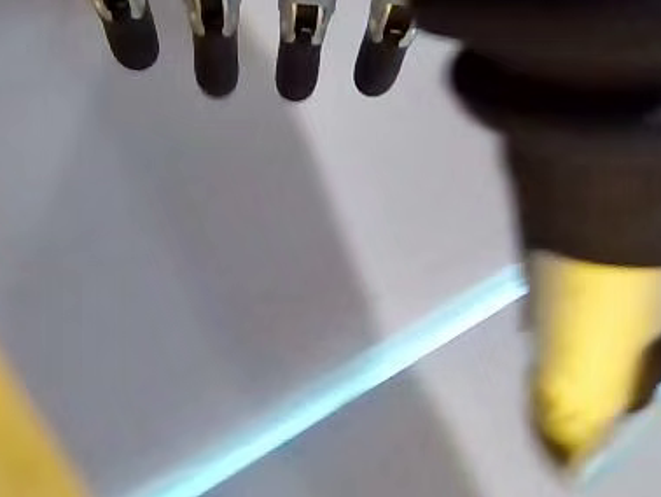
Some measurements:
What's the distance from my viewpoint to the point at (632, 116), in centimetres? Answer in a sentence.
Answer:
The point at (632, 116) has a depth from the camera of 9.7 cm.
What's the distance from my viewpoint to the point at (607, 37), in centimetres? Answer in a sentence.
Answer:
The point at (607, 37) has a depth from the camera of 8.6 cm.
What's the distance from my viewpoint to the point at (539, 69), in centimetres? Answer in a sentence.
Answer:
The point at (539, 69) has a depth from the camera of 9.6 cm.
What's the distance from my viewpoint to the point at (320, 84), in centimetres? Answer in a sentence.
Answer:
The point at (320, 84) has a depth from the camera of 48.7 cm.
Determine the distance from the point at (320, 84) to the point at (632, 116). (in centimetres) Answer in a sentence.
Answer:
The distance from the point at (320, 84) to the point at (632, 116) is 41.2 cm.
